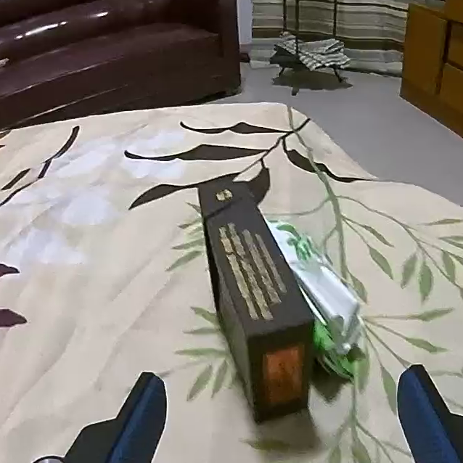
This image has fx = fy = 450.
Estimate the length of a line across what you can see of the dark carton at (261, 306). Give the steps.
Actual size ≈ 9.9 cm
Edges: (217, 185), (300, 412)
Size in the image = √((300 - 217)² + (412 - 185)²) = 242 px
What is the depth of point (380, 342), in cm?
18.9
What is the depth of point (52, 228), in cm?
25.2
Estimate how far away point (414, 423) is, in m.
0.100
